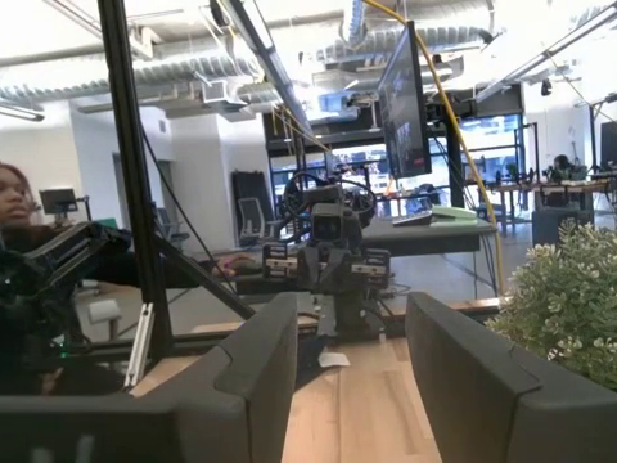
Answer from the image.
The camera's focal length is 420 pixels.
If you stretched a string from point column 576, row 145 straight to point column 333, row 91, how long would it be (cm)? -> Around 285.6 cm.
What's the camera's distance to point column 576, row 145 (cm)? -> Around 464.1 cm.
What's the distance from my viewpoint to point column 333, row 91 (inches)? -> Around 193.6 in.
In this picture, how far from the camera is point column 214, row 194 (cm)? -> Around 520.6 cm.
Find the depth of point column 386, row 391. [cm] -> Around 57.1 cm.
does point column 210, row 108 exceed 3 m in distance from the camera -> Yes.
